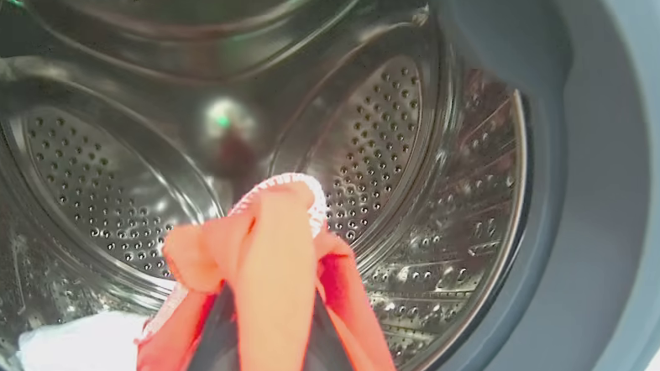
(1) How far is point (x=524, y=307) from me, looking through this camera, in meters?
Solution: Depth: 0.194m.
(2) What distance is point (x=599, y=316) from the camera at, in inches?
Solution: I'd estimate 6.6in.
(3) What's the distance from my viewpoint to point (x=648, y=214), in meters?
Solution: Depth: 0.152m.
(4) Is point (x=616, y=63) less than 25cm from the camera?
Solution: Yes.
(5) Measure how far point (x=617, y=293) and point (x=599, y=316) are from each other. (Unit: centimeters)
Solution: About 1.1cm apart.
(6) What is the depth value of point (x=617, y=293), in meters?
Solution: Close to 0.164m.
